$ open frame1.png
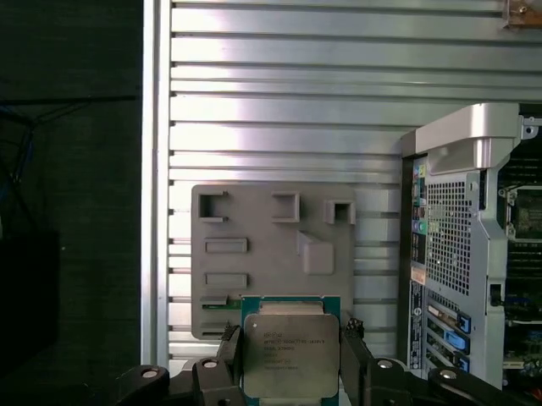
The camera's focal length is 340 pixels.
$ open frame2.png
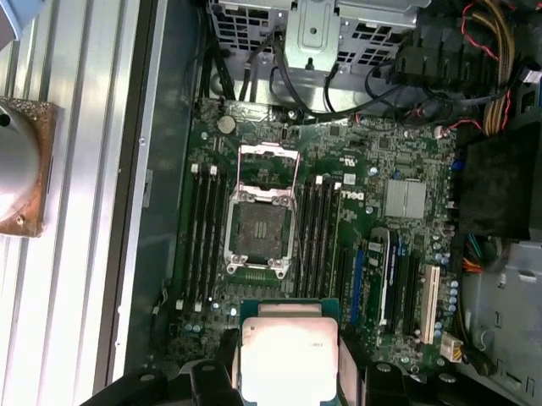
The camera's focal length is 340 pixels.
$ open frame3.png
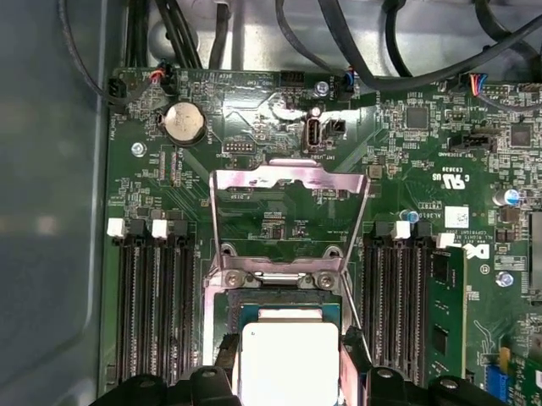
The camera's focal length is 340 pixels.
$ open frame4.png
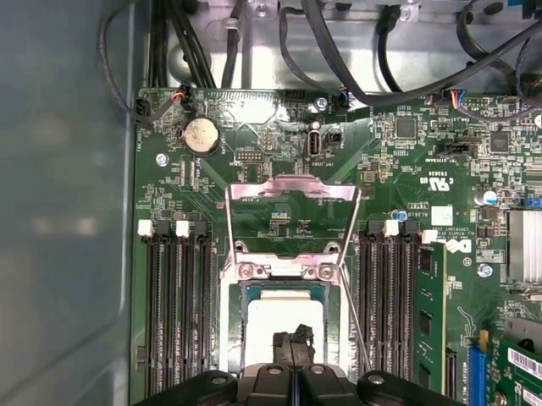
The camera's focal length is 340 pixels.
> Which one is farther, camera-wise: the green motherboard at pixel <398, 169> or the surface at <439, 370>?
green motherboard at pixel <398, 169>
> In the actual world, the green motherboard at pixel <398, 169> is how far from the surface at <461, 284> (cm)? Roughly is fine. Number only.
8
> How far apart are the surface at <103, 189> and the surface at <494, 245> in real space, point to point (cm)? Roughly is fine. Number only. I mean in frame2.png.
43
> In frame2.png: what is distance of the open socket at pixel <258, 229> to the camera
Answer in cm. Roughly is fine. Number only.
38
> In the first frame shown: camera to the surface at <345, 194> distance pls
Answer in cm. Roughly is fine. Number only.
45
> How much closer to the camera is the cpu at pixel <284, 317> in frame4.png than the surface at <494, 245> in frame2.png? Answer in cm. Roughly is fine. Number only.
13
